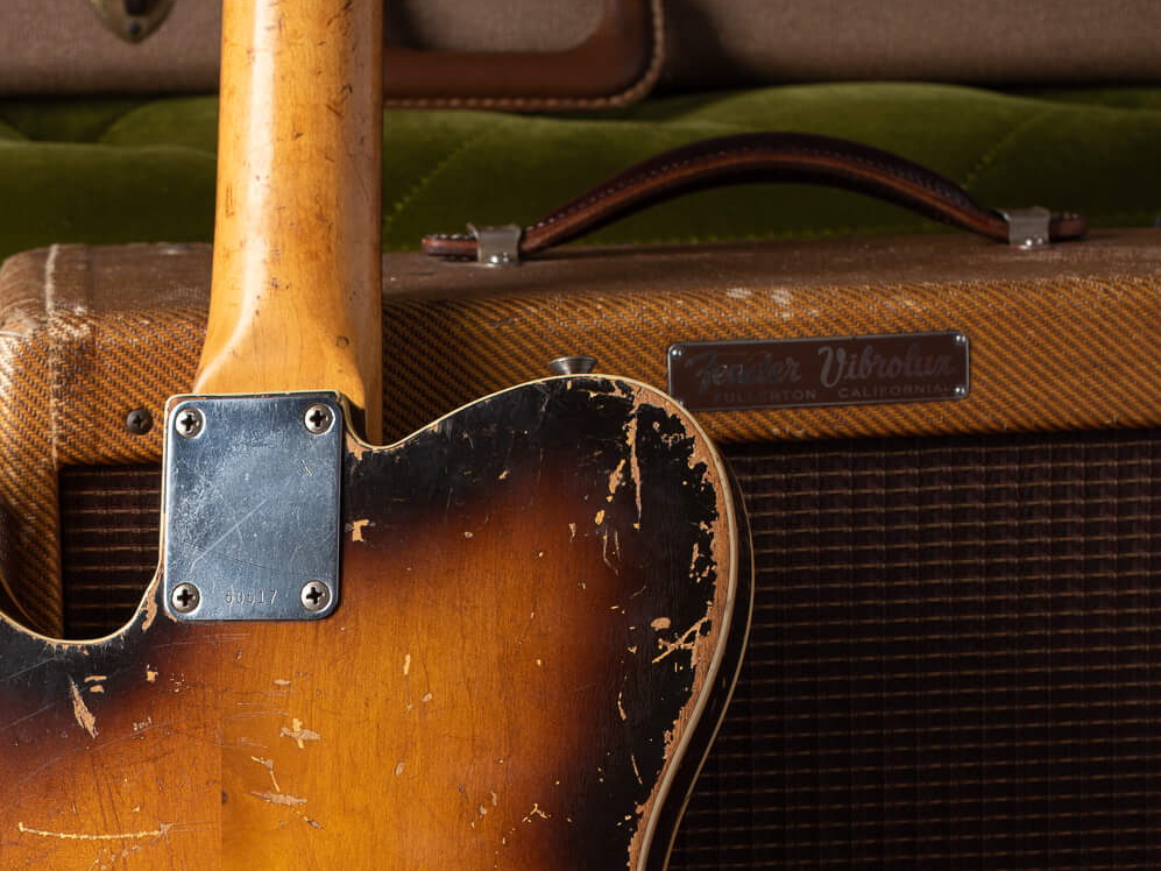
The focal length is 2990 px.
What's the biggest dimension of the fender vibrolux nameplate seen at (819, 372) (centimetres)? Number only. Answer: 9.5
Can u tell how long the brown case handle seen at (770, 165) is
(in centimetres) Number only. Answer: 21.9
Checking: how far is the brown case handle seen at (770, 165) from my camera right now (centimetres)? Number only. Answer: 99.9
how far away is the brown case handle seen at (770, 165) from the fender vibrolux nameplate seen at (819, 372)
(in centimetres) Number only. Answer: 10.0
